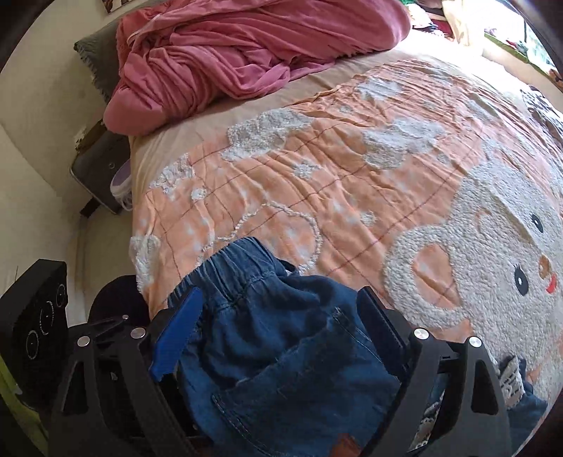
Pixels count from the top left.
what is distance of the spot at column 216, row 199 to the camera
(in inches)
9.6 inches
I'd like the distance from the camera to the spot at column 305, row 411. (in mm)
92 millimeters
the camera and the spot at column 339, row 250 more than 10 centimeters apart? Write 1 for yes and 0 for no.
1
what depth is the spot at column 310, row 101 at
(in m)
0.339 meters
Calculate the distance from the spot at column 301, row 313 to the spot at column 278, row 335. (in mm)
18 millimeters
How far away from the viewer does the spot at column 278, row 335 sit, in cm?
10.7 centimeters
